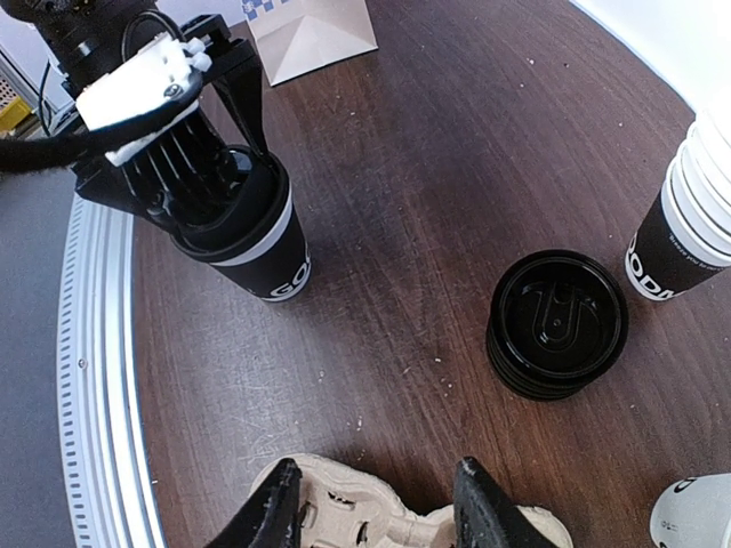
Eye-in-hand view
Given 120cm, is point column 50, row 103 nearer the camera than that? Yes
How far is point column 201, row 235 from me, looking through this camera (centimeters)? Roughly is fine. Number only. 21
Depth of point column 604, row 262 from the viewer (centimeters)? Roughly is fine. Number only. 29
